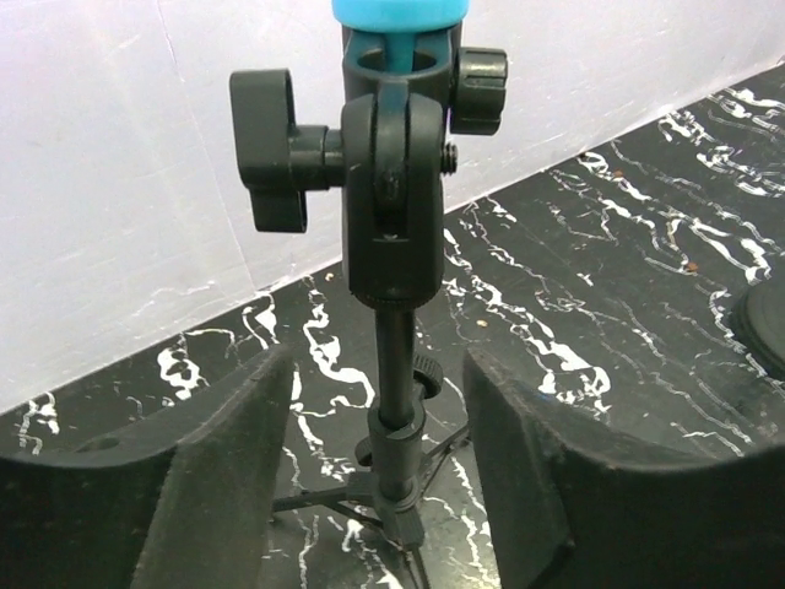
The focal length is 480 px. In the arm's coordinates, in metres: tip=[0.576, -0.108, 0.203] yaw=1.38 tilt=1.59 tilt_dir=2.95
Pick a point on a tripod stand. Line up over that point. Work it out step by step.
Tripod stand: at (410, 86)
Where the gripper would land: (377, 357)
Error right in the image ≈ 0.010 m
Error up in the image ≈ 0.003 m
Image right, in the arm's axes = (cos(yaw), sin(yaw)) = (cos(1.38), sin(1.38)) = (0.190, 0.982)
Image up, in the arm's axes = (-sin(yaw), cos(yaw)) = (-0.982, 0.190)
Move = error right × image right + error up × image up = 0.010 × (0.190, 0.982) + 0.003 × (-0.982, 0.190) = (-0.001, 0.010) m
Goal = tip + move = (0.576, -0.108) + (-0.001, 0.010) = (0.575, -0.098) m
Length of the move = √((-0.001)² + 0.010²) = 0.010 m
Lined up already (within 0.02 m)? 0.010 < 0.02, so yes
